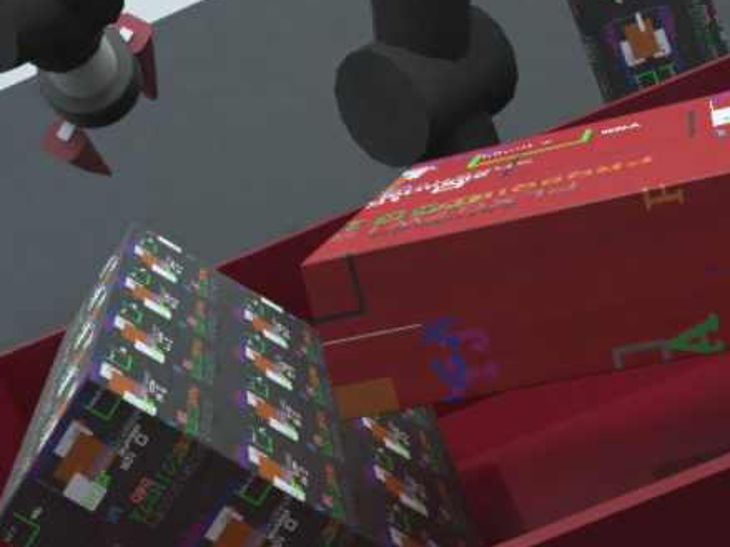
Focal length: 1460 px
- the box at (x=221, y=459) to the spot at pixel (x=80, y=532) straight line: 0.05 meters
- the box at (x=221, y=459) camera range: 0.45 meters
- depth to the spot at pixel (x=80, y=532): 0.46 meters
